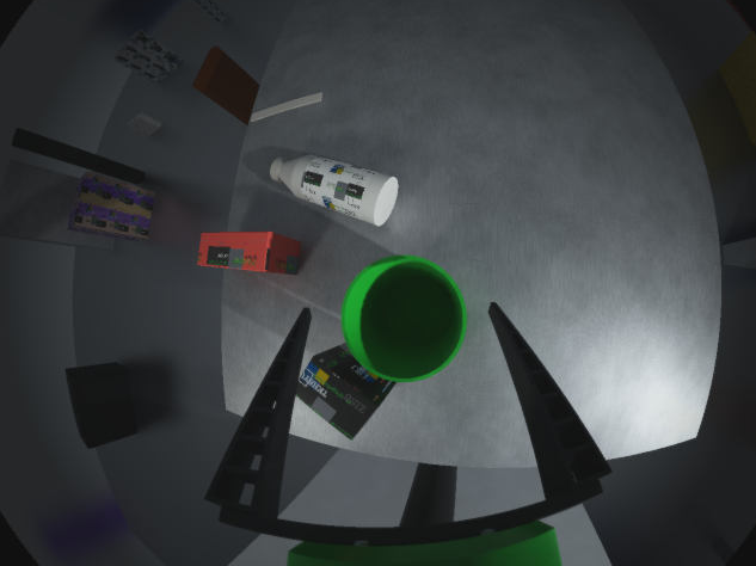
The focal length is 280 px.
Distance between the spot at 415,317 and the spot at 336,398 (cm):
13 centimetres
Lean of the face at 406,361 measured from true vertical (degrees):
3°
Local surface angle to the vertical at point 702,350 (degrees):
90°
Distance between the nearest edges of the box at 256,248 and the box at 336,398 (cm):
11 centimetres
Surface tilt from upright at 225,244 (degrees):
90°
